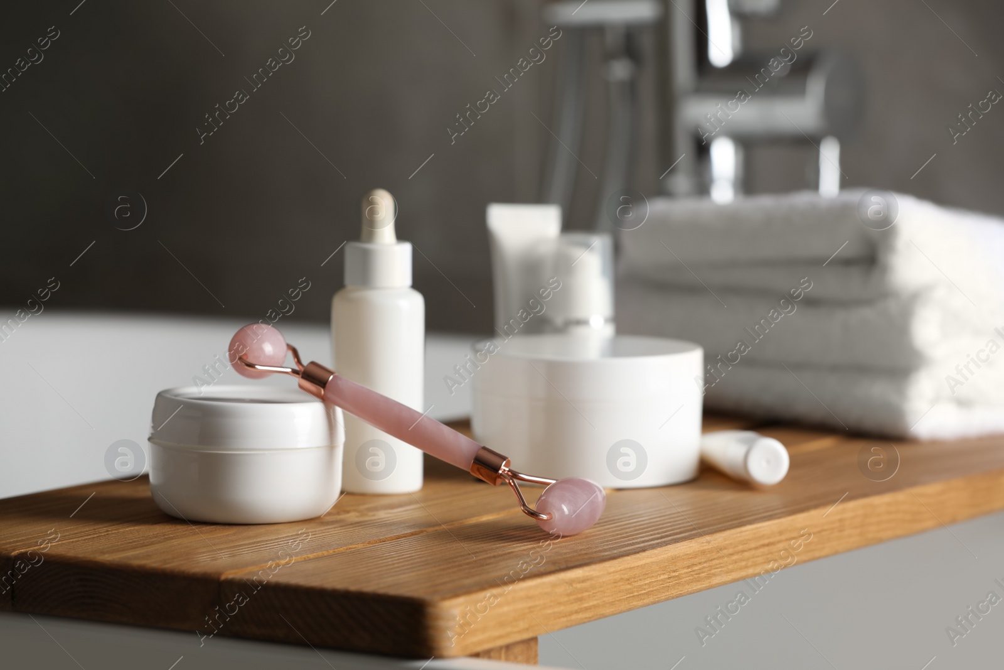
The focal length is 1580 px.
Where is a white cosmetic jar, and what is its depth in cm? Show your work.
Position in the image: (590, 407)
Edge pixels: (474, 391), (699, 421)
Size in the image = √((699 − 474)² + (421 − 391)²) = 227 px
Physical size ≈ 8.9 cm
Distance from the camera = focal length × physical size ÷ size in the image = 1580 × 8.9 ÷ 227 = 61.9 cm
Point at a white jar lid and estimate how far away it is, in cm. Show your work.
Position in the image: (585, 366)
Edge pixels: (474, 373), (699, 363)
Size in the image = √((699 − 474)² + (373 − 363)²) = 225 px
Physical size ≈ 8.9 cm
Distance from the camera = focal length × physical size ÷ size in the image = 1580 × 8.9 ÷ 225 = 62.5 cm
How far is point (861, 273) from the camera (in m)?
0.745
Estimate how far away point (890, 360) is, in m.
0.736
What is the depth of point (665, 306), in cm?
83.5
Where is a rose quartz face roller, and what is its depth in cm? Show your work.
Position in the image: (421, 432)
Edge pixels: (235, 338), (597, 517)
Size in the image = √((597 − 235)² + (517 − 338)²) = 404 px
Physical size ≈ 14.4 cm
Distance from the camera = focal length × physical size ÷ size in the image = 1580 × 14.4 ÷ 404 = 56.3 cm
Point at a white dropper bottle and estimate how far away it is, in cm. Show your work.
Position in the image: (379, 348)
Edge pixels: (376, 189), (383, 490)
Size in the image = √((383 − 376)² + (490 − 189)²) = 301 px
Physical size ≈ 11.4 cm
Distance from the camera = focal length × physical size ÷ size in the image = 1580 × 11.4 ÷ 301 = 59.8 cm
